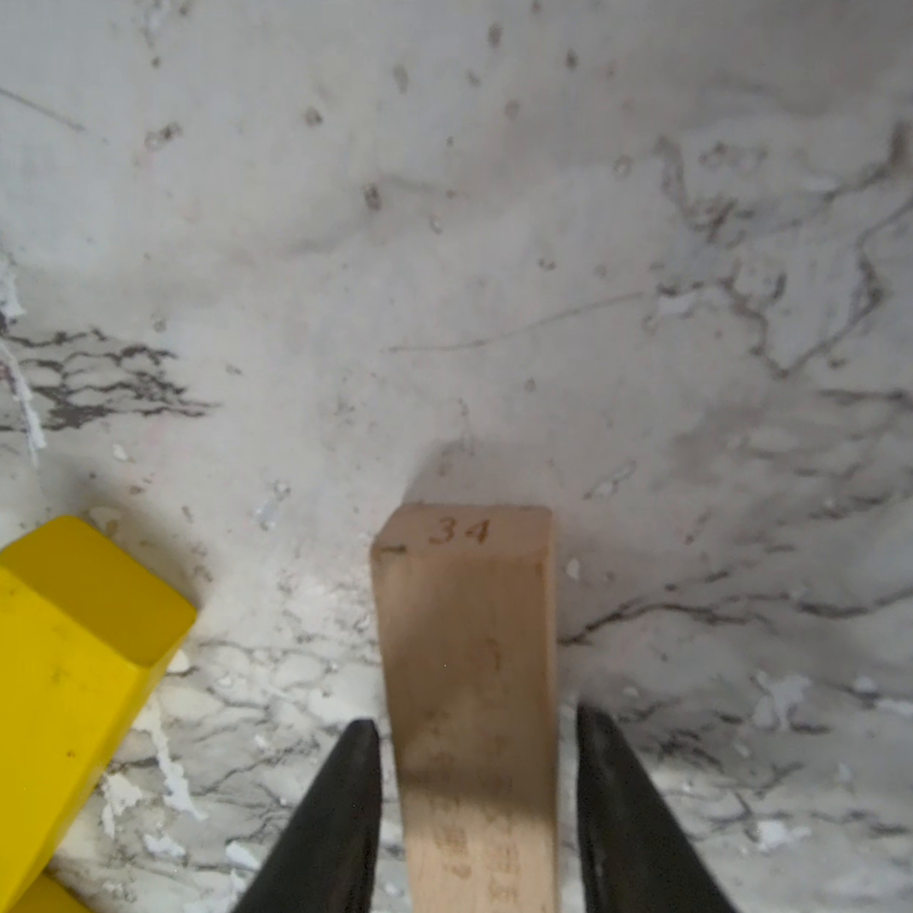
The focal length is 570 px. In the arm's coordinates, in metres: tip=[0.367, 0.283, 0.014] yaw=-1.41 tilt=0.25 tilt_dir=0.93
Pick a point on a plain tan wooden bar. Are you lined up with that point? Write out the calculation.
Plain tan wooden bar: pixel (469, 630)
Where the gripper would land: (466, 756)
Gap right in the image ≈ 0.003 m
Gap up in the image ≈ 0.030 m
Image right, in the arm's axes = (cos(yaw), sin(yaw)) = (cos(-1.41), sin(-1.41)) = (0.160, -0.987)
Image up, in the arm's axes = (-sin(yaw), cos(yaw)) = (0.987, 0.160)
Move = gap right × image right + gap up × image up = 0.003 × (0.160, -0.987) + 0.030 × (0.987, 0.160) = (0.030, 0.002) m
Target = tip + move = (0.367, 0.283) + (0.030, 0.002) = (0.397, 0.285) m
Distance to move = √(0.030² + 0.002²) = 0.030 m
Lined up (within 0.02 m)? 0.030 ≥ 0.02, so no
